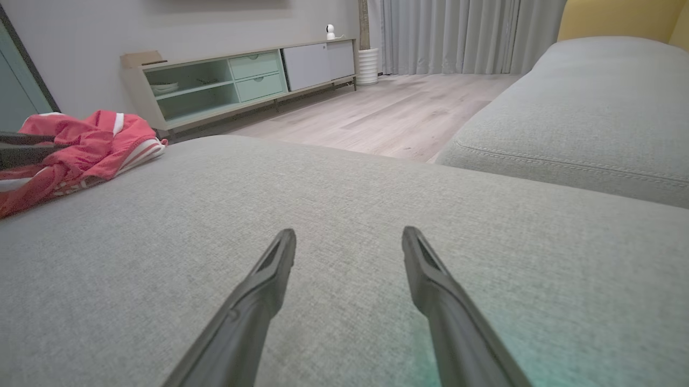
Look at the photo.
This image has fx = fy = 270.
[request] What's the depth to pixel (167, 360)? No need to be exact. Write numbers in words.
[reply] ninety-nine millimetres
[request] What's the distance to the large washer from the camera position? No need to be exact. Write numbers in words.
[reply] not in the image
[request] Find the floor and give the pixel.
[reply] (387, 113)
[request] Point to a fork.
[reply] not in view
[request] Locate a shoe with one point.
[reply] no shoe visible
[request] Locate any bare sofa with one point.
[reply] (344, 188)
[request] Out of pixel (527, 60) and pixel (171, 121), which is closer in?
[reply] pixel (171, 121)
